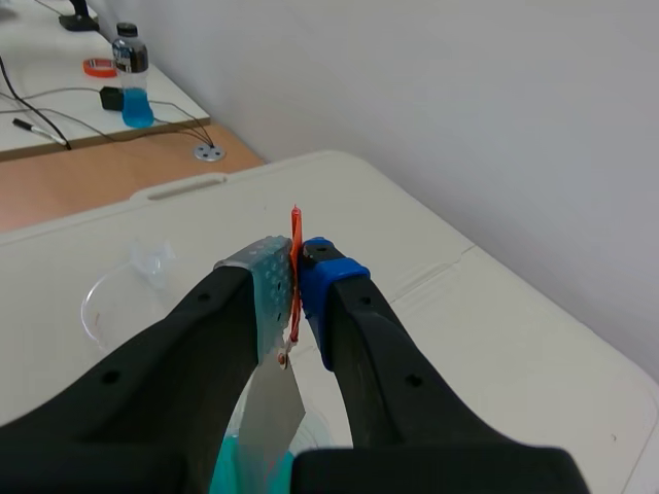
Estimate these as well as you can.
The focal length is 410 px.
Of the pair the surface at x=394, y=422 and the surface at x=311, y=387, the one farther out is the surface at x=311, y=387.
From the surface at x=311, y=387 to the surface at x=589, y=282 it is 40.7 cm.
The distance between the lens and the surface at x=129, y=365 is 6.6 cm.
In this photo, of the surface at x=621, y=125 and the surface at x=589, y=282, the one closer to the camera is the surface at x=621, y=125.
